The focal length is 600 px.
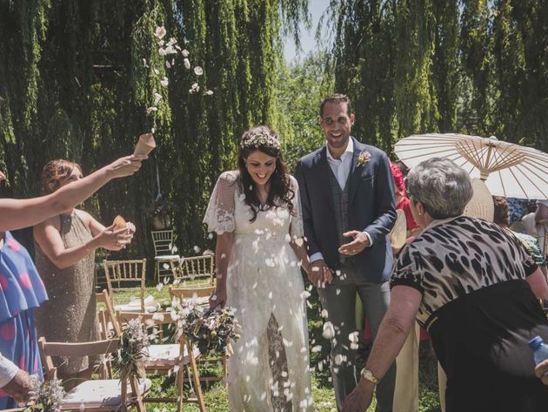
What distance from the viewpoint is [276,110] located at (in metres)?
10.7

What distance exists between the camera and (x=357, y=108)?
1029 centimetres

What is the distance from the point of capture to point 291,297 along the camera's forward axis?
380cm

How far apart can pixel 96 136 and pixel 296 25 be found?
13.9 feet

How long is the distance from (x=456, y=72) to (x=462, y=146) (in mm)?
6788

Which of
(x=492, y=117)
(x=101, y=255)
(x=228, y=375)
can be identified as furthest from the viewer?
(x=101, y=255)

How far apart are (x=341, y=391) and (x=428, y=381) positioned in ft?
5.05

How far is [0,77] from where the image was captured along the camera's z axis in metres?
8.21

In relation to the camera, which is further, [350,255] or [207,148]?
[207,148]

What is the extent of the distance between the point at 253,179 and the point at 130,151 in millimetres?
7280

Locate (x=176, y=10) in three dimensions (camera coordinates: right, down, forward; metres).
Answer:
(-1.59, -3.18, 9.75)

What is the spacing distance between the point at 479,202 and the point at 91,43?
27.4 feet

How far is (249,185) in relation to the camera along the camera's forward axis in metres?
3.84

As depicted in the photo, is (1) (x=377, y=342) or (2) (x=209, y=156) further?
(2) (x=209, y=156)

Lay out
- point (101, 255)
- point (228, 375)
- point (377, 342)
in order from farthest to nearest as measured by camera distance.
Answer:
1. point (101, 255)
2. point (228, 375)
3. point (377, 342)

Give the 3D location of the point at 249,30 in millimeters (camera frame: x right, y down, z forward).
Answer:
(-418, -2964, 10122)

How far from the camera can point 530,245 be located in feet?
14.8

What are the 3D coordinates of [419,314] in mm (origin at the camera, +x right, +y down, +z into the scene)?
(565, 421, 2328)

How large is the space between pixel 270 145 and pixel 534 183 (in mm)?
1757

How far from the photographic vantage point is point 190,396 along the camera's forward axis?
196 inches

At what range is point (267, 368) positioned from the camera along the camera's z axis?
3.72 meters

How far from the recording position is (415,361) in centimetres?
277

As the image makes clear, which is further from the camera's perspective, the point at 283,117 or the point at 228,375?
the point at 283,117
